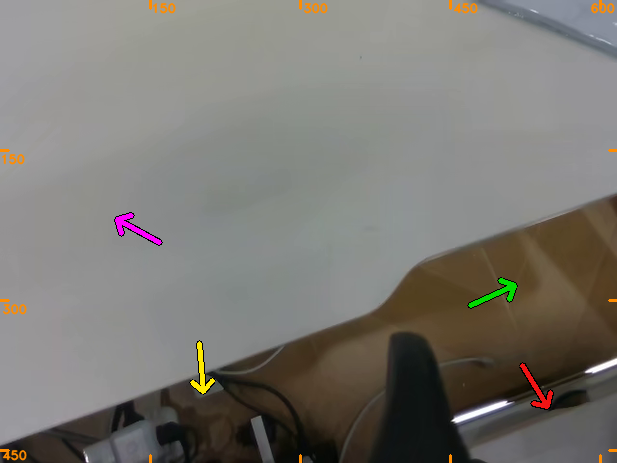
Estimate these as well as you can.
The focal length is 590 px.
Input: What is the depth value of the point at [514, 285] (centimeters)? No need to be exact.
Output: 133
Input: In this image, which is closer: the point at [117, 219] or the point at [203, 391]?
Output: point at [117, 219]
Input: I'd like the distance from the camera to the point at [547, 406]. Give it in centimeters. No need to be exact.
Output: 122
